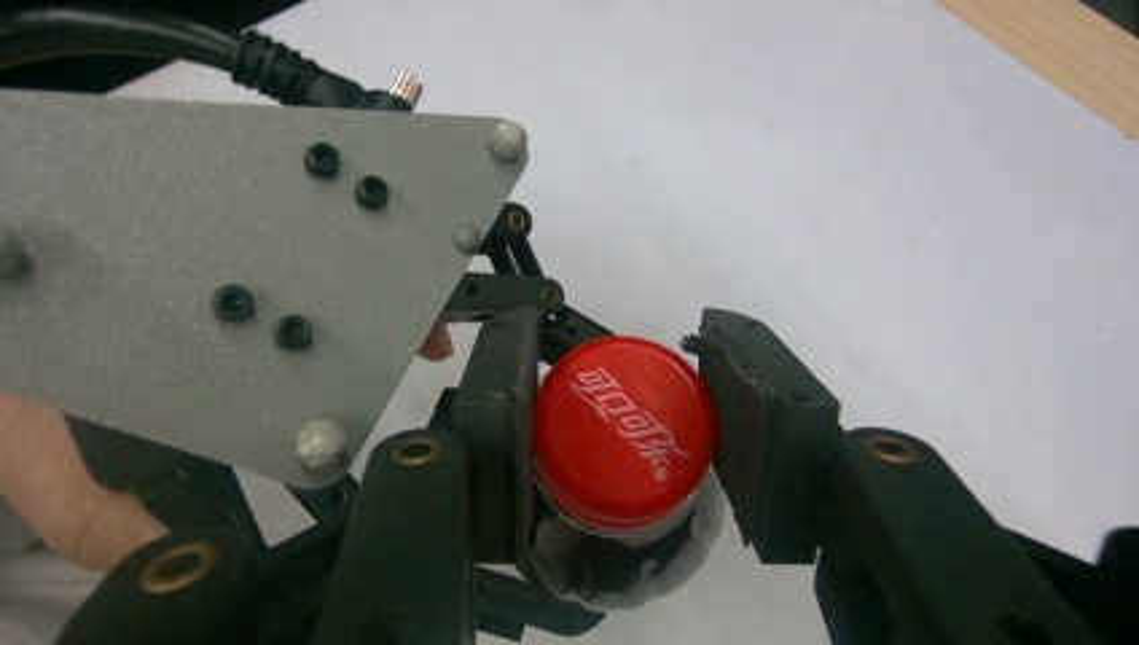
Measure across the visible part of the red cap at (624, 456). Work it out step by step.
True size ~ 3.4 cm
Edges: (624, 337), (624, 530)
Size in pixels = 530 - 337 = 193 px
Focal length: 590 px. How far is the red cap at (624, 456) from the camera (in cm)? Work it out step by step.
Depth = focal length * true size / size in pixels = 590 * 3.4 / 193 = 10.4 cm
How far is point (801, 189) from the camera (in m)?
0.321
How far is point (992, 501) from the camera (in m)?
0.254
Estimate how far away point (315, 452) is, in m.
0.057
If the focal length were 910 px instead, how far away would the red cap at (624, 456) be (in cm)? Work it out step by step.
Depth = focal length * true size / size in pixels = 910 * 3.4 / 193 = 16.0 cm
